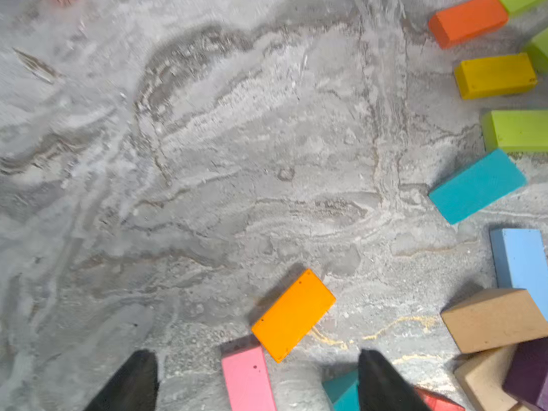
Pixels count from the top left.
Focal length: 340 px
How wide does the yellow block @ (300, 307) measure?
2.9 centimeters.

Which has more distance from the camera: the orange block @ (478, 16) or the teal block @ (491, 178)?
The orange block.

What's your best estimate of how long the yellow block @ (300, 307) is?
5.8 centimeters.

